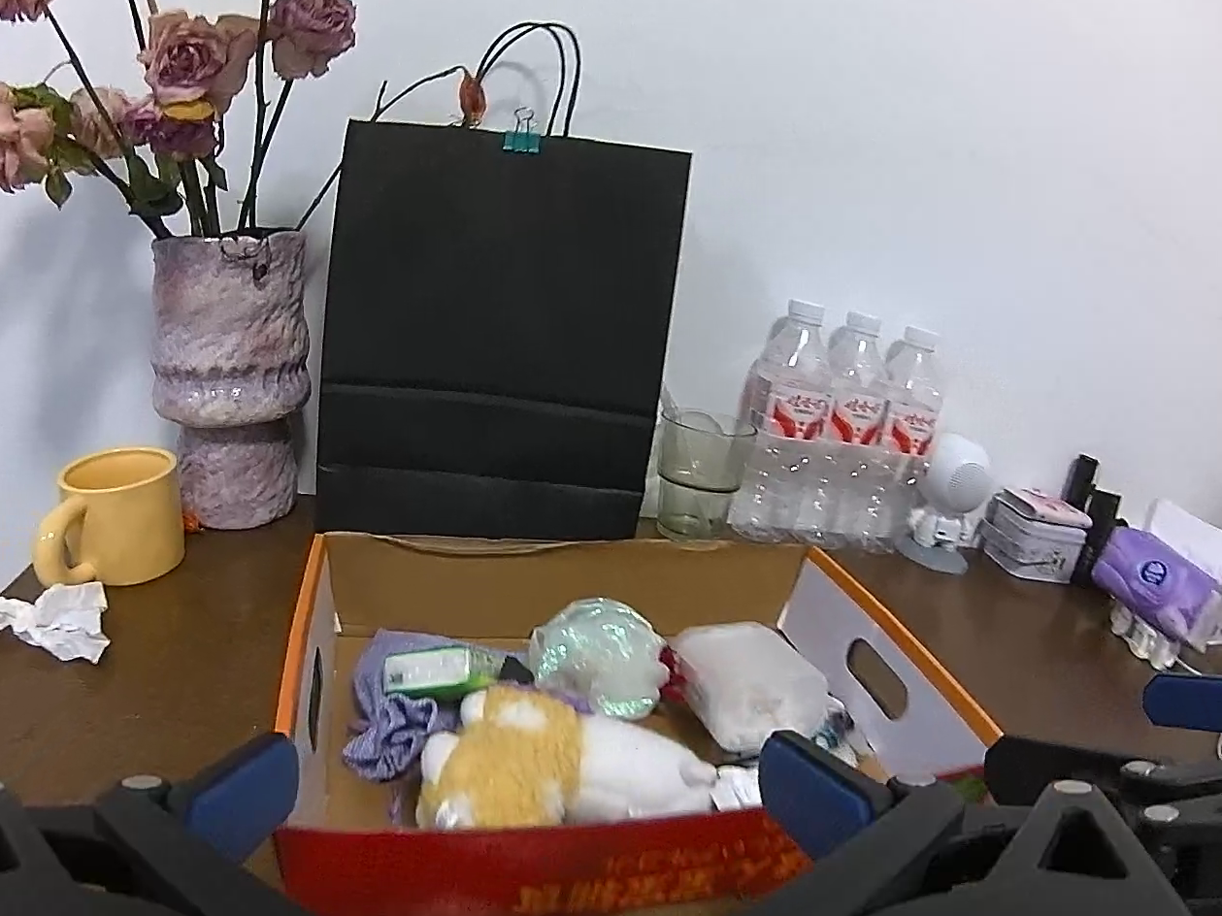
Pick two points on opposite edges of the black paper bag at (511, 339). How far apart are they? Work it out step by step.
Actual span ≈ 25.0 cm
Edge pixels: (325, 321), (664, 355)
Apparent span = sqrt((664 - 325)^2 + (355 - 321)^2) = 341 px
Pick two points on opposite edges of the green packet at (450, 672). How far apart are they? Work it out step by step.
Actual span ≈ 5.6 cm
Edge pixels: (383, 672), (499, 672)
Apparent span = 499 - 383 = 116 px
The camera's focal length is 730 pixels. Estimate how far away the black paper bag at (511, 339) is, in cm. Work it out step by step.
Distance from the camera = focal length * actual span / apparent span = 730 * 25.0 / 341 = 53.5 cm
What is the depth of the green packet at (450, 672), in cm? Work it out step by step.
Distance from the camera = focal length * actual span / apparent span = 730 * 5.6 / 116 = 35.2 cm
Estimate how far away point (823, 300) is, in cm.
61.2
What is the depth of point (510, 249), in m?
0.487
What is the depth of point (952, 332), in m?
0.624
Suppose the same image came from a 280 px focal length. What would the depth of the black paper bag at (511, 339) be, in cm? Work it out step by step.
Distance from the camera = focal length * actual span / apparent span = 280 * 25.0 / 341 = 20.5 cm
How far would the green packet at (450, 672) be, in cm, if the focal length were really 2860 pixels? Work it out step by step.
Distance from the camera = focal length * actual span / apparent span = 2860 * 5.6 / 116 = 138.1 cm
